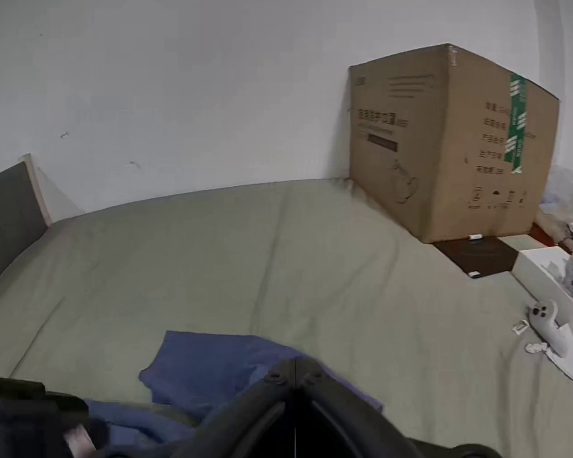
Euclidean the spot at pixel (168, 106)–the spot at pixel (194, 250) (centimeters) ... 65
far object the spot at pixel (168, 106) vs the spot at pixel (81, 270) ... spot at pixel (168, 106)
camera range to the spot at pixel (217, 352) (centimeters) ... 34
